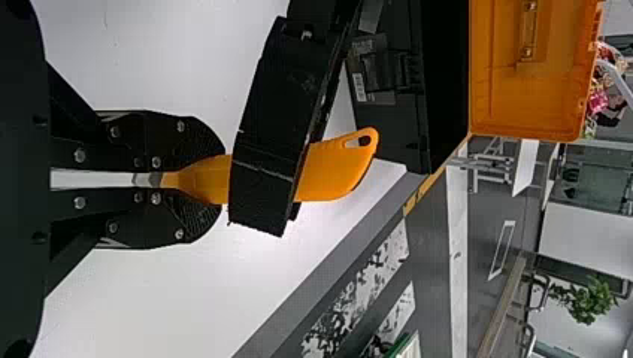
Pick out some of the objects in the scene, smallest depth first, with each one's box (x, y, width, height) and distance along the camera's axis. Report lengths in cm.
- orange plastic box: [470, 0, 133, 142]; 54.6 cm
- green potted plant: [549, 276, 69, 49]; 687.8 cm

